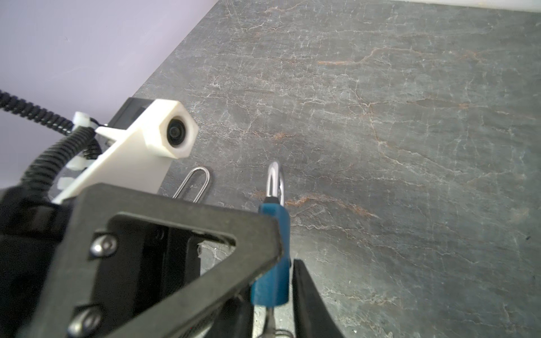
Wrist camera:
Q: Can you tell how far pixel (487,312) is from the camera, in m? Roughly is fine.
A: approx. 0.19m
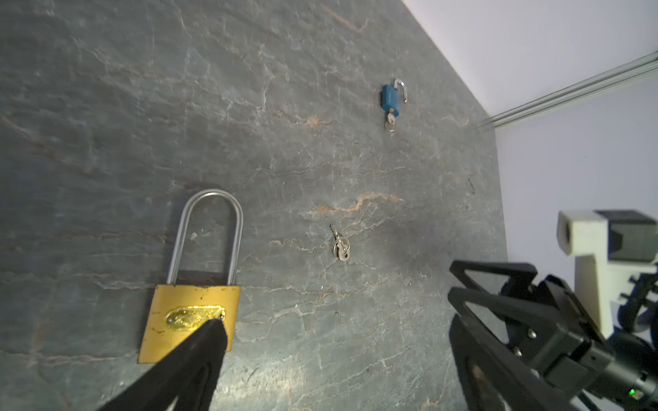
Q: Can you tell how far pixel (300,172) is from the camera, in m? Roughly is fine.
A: approx. 0.26m
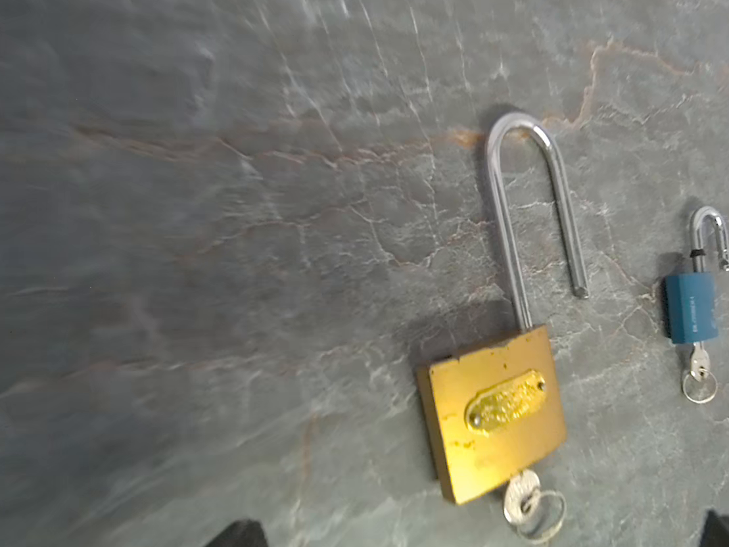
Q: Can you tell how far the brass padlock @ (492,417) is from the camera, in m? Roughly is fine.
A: approx. 0.15m
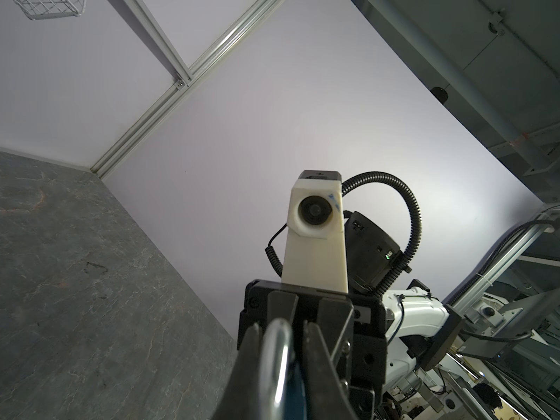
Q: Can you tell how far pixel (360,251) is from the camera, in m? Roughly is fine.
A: approx. 0.23m
